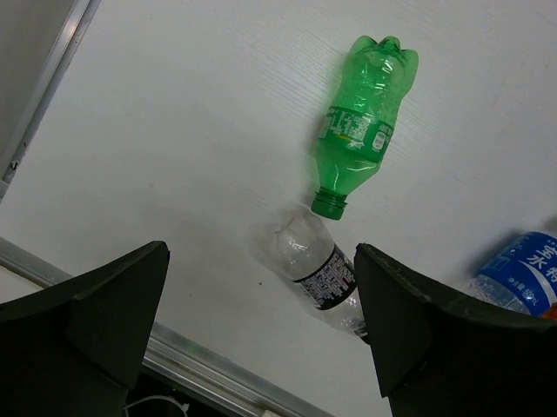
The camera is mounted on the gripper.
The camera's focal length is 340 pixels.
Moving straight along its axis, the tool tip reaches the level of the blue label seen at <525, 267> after 8.2 cm.
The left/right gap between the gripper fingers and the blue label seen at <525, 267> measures 24.4 cm to the right.
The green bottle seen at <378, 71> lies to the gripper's right.
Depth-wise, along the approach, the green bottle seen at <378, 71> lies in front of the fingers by 19.6 cm.
